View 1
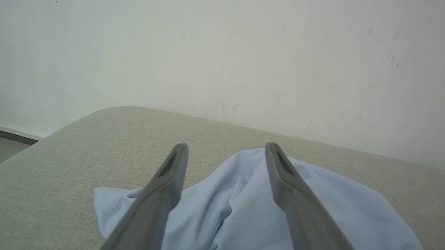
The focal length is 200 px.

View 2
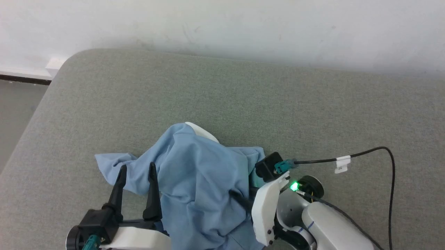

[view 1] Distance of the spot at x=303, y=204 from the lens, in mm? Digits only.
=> 67
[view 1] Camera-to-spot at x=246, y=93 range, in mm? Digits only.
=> 580
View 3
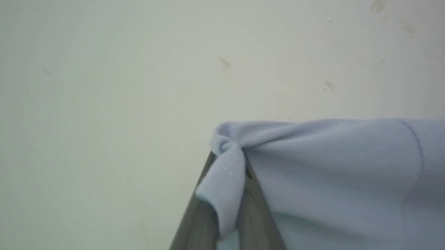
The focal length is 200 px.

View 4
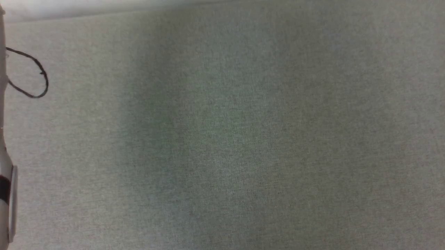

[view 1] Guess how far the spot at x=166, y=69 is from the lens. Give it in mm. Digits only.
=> 598
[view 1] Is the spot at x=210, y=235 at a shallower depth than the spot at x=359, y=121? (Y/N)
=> Y
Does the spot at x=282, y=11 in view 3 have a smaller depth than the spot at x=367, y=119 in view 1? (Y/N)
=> Y
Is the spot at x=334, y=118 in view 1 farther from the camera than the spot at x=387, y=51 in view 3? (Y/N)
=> Y
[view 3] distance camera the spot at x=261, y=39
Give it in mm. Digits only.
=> 225
